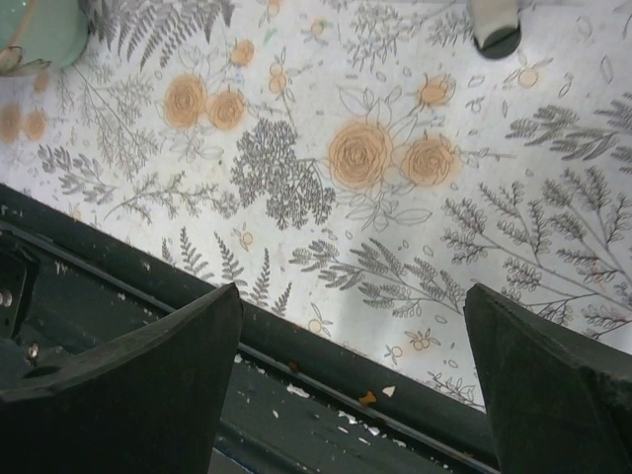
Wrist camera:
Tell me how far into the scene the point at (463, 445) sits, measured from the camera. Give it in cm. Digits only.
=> 21.4
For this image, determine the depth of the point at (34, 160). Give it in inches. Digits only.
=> 15.7
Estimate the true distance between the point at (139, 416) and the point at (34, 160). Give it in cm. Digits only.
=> 39.4
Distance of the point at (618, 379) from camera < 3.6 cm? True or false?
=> false
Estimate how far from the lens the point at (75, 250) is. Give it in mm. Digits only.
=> 374
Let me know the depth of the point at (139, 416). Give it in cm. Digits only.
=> 8.3
